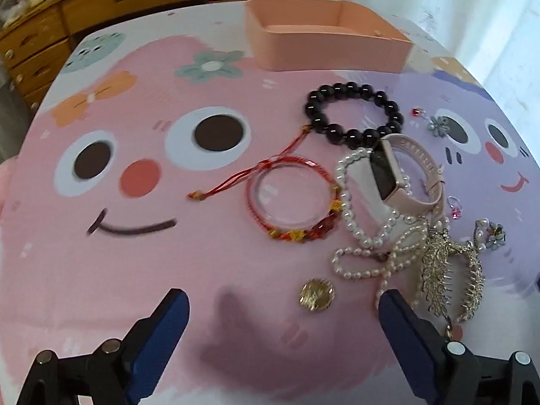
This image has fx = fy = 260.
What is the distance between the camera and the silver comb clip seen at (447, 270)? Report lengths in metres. approx. 0.161 metres
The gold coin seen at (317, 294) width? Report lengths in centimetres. approx. 2.0 centimetres
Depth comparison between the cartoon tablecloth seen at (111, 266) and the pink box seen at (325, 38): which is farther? the pink box
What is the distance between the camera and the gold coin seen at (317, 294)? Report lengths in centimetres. approx. 14.8 centimetres
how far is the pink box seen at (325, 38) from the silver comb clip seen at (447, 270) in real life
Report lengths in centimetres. approx. 23.1 centimetres
